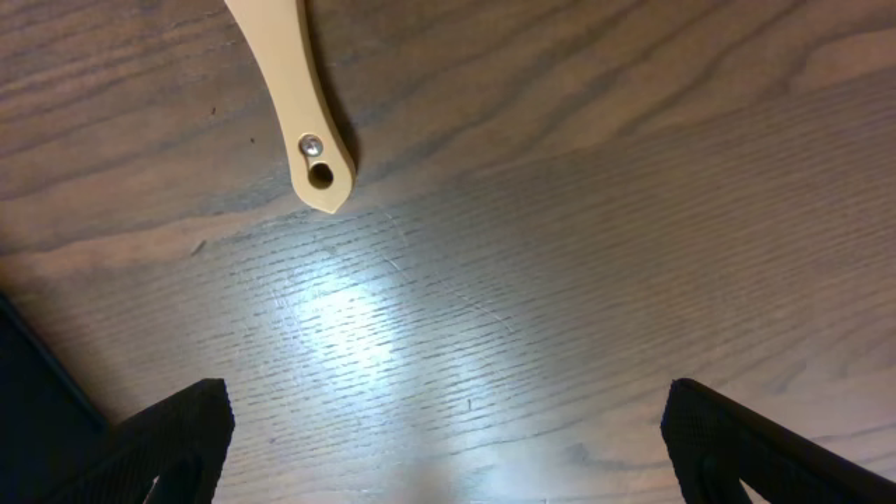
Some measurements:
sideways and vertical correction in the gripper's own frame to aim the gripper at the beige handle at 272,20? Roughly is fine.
Move the gripper 6 cm left and 8 cm up.

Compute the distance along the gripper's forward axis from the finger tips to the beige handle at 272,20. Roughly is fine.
Approx. 11 cm.

